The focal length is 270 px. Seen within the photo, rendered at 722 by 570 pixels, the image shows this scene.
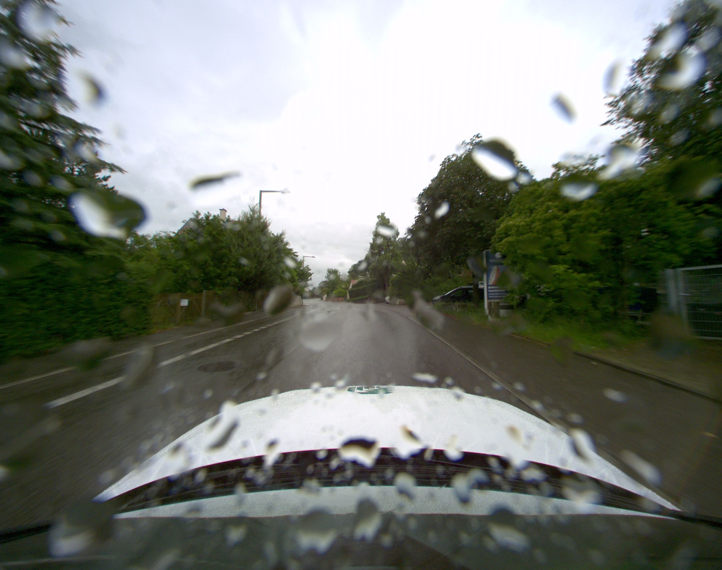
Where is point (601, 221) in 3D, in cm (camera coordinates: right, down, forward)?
(639, -167, 734)

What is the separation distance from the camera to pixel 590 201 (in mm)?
7609

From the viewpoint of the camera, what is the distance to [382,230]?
49.6m

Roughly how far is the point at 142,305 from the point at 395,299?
25.3 m

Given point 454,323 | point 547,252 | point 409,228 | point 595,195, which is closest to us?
point 595,195

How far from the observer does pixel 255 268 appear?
556 inches

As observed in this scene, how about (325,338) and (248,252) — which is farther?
(248,252)

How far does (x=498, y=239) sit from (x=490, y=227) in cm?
100

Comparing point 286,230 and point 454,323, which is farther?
point 286,230

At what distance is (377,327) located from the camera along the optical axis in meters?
10.0

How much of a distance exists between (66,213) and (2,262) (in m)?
1.55

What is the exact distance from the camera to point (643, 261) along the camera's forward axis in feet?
28.2

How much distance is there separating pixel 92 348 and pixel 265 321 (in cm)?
606

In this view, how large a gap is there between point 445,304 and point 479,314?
17.9ft

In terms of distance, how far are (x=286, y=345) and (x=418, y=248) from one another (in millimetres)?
12431

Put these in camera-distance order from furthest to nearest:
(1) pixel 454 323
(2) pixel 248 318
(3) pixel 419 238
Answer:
1. (3) pixel 419 238
2. (2) pixel 248 318
3. (1) pixel 454 323

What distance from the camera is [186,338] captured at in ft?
26.1

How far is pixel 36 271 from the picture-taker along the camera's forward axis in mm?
5673

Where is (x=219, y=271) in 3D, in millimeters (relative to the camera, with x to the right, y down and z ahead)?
(-7016, -552, 12914)

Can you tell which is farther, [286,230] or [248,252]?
[286,230]

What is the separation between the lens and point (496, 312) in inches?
369

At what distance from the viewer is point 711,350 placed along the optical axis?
505cm

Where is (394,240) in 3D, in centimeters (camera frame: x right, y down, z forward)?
(515, -784, 4950)
